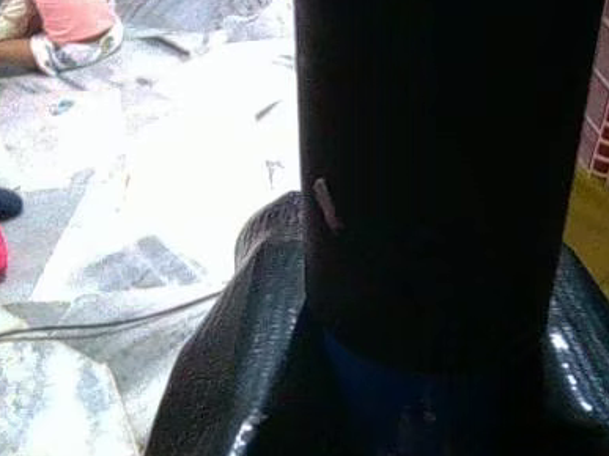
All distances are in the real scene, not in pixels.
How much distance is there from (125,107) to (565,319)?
1569 millimetres

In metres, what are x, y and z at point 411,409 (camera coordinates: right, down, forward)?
(0.010, 0.017, 0.061)

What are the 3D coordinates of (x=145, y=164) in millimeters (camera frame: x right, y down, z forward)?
(-336, -136, 1360)

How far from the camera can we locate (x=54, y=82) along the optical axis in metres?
1.644

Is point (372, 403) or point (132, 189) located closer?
point (372, 403)

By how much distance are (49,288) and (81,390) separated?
229 millimetres

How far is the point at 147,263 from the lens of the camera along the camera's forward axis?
114.7 cm

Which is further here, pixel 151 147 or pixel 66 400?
pixel 151 147

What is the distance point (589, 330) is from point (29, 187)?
1400 mm

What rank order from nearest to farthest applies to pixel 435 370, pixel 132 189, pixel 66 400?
pixel 435 370, pixel 66 400, pixel 132 189

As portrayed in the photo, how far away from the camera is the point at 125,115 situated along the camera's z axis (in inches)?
59.47

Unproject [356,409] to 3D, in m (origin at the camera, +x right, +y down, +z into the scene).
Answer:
(0.005, 0.018, 0.064)

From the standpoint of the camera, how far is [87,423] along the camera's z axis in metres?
0.933

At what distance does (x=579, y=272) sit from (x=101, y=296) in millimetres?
1101

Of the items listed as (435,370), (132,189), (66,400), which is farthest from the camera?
(132,189)

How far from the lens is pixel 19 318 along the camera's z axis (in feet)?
3.535

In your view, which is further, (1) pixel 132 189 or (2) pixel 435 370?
(1) pixel 132 189

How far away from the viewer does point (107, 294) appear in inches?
43.36

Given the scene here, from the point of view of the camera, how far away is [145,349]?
3.326 ft

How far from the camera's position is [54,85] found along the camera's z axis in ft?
5.349

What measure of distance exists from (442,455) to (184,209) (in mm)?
1208

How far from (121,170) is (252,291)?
1347 millimetres

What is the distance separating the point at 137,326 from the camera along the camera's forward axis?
1.047m
